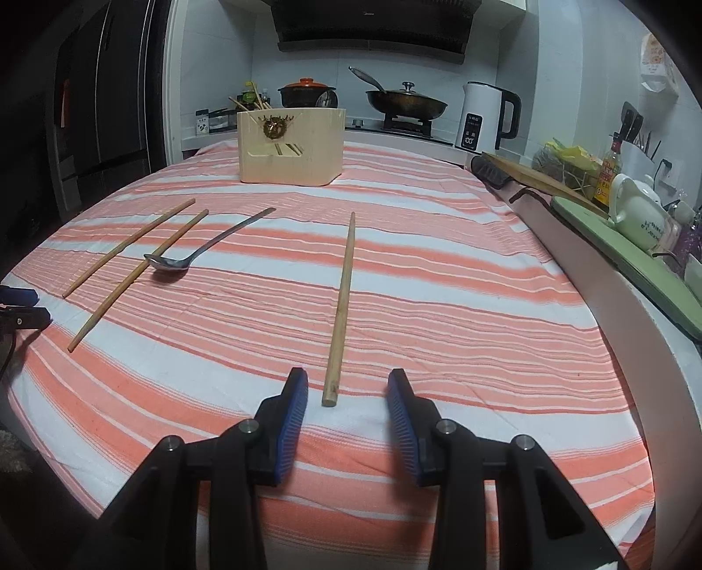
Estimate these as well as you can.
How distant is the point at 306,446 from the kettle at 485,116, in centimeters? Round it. 89 cm
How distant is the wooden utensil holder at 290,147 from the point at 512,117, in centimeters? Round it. 71 cm
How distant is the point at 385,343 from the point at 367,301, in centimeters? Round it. 4 cm
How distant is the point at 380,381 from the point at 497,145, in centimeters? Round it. 86 cm
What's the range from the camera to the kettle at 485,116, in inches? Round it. 23 in
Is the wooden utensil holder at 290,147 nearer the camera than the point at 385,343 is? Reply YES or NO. NO
